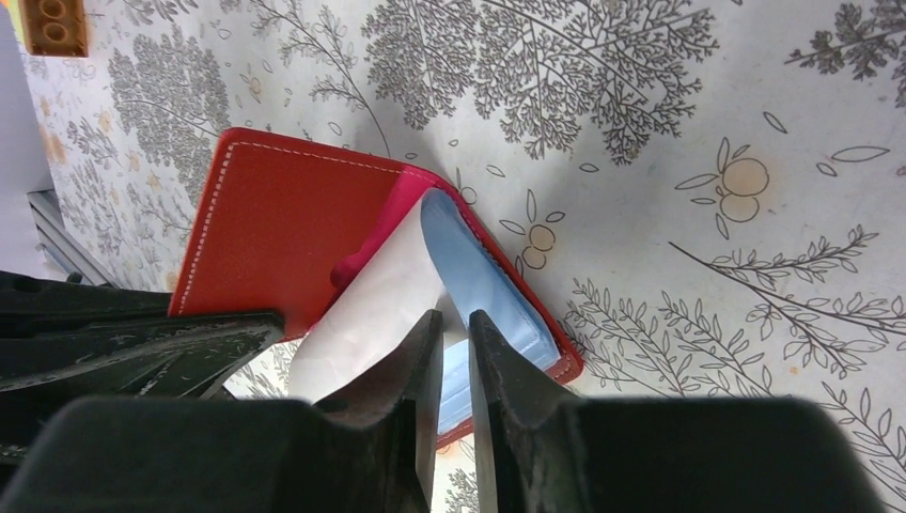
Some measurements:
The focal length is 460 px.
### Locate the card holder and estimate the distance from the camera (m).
x=278, y=224, 0.16 m

